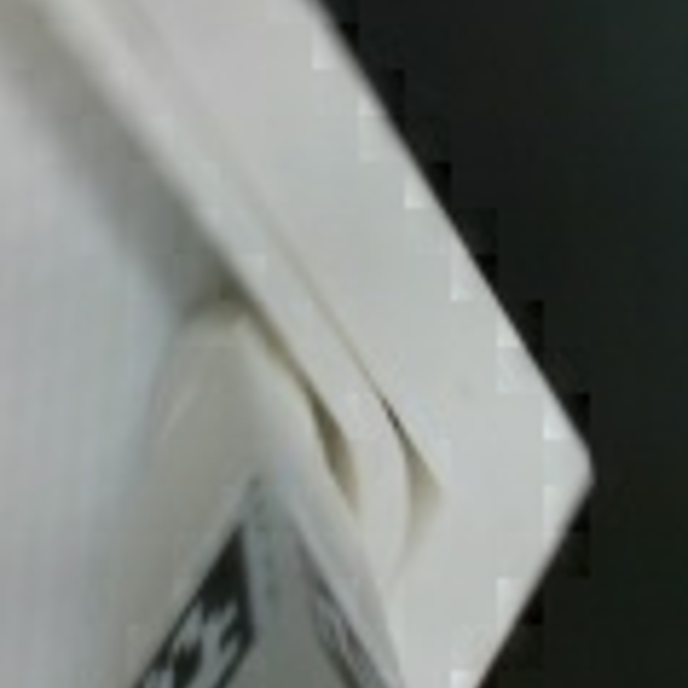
(1) Pixel (546, 251) nearer to the lens than pixel (78, 95)? Reply YES or NO.
Solution: NO
(2) Looking at this photo, what's the depth of pixel (569, 540) (metres)? Just the number.
Solution: 0.205
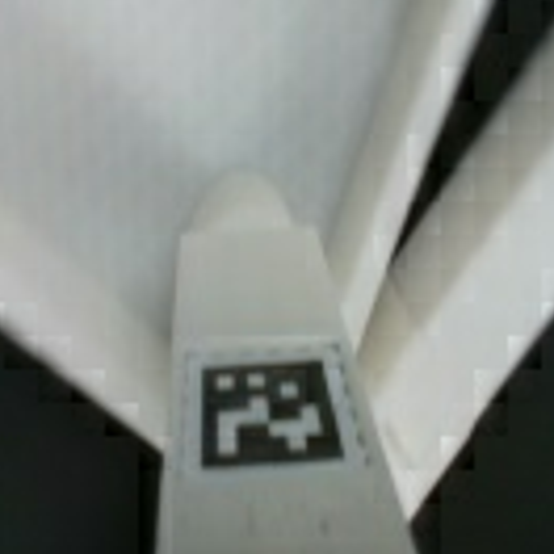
(3) Looking at this photo, what's the depth of pixel (14, 48) (metres)? Just the number.
Solution: 0.166
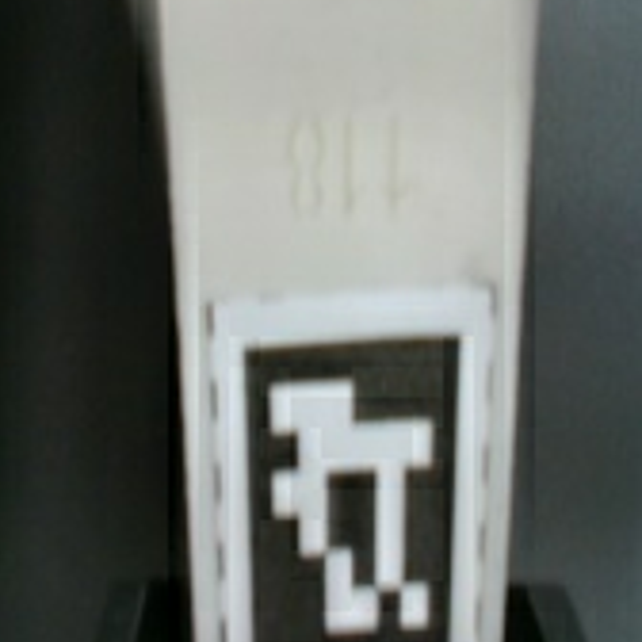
(4) Looking at this photo, what's the depth of pixel (529, 242) (metres)? Just the number.
Solution: 0.089
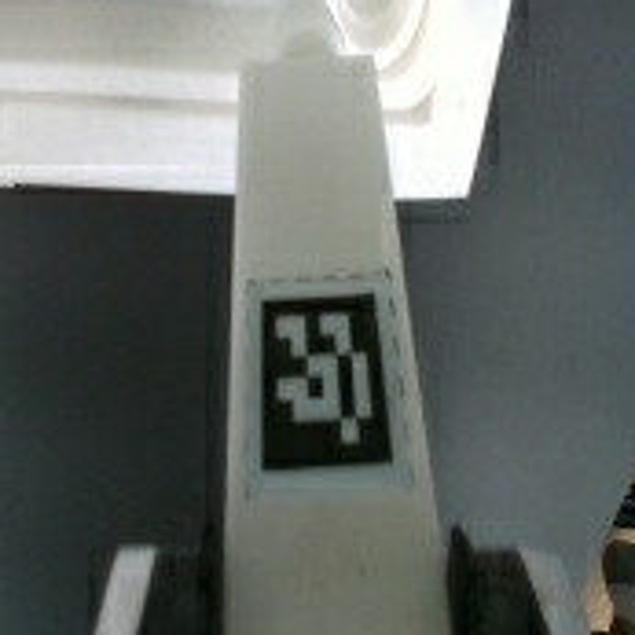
(5) Looking at this photo, what's the depth of pixel (445, 350) (metres)? Just the number.
Solution: 0.308
